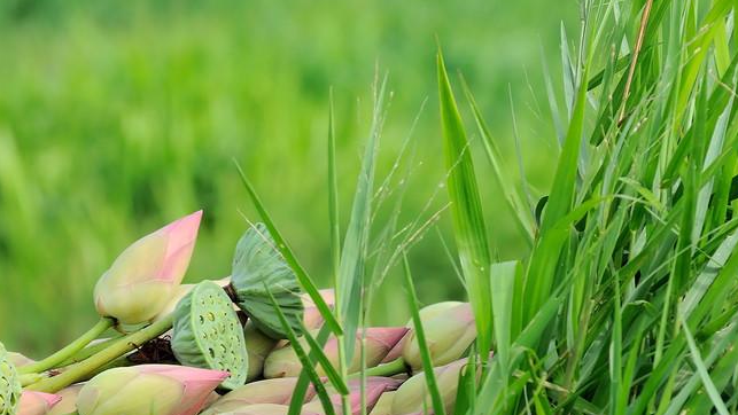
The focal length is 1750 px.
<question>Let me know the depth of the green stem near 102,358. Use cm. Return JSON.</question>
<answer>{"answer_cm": 119.2}</answer>
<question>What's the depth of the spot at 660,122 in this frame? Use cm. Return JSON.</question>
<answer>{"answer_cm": 110.9}</answer>
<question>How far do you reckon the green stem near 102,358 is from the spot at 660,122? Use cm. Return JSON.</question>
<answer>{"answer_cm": 39.8}</answer>
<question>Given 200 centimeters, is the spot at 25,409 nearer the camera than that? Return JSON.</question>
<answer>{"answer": true}</answer>
